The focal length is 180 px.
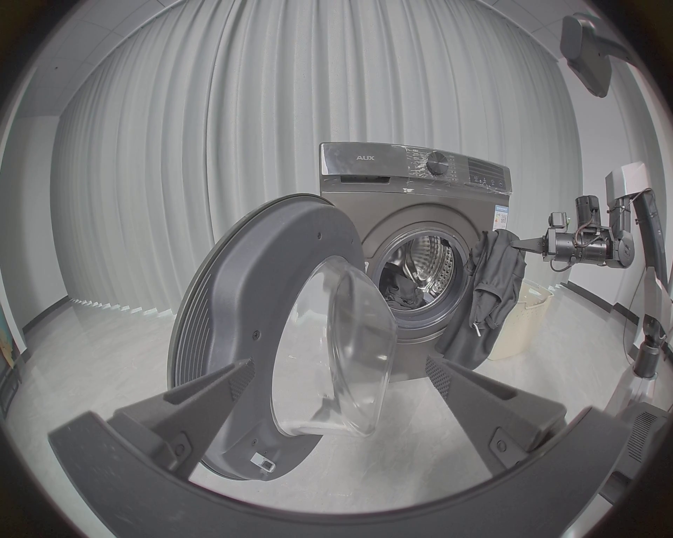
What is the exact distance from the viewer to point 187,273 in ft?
3.31

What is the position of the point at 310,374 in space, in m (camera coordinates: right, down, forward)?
(-0.027, 0.110, 0.170)

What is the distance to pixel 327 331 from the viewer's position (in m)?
0.19

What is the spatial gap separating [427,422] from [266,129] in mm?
1474

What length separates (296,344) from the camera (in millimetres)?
172

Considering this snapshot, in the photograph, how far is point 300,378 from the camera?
16.9 centimetres

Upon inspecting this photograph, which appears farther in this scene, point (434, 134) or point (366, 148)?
point (434, 134)

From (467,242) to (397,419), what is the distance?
646mm

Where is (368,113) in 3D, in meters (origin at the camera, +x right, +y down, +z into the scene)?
(0.179, -0.858, 0.809)

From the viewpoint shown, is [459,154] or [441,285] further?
[441,285]

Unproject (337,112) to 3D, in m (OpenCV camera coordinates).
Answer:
(0.007, -0.821, 0.778)

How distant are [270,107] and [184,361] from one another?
3.648 ft

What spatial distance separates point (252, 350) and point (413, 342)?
603mm

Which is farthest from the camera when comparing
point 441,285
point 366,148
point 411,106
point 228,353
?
point 411,106

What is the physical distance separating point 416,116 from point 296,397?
4.094 feet

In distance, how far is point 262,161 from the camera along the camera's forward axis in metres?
0.84

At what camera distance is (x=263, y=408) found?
0.14m

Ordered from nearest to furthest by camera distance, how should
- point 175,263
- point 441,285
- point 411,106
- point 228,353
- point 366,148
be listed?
point 228,353
point 366,148
point 441,285
point 411,106
point 175,263

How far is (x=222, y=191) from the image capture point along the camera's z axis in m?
0.86

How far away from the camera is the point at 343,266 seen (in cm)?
28.5

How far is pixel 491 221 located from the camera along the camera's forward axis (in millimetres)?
445

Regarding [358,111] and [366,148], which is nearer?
[366,148]

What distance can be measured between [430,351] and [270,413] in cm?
64.8
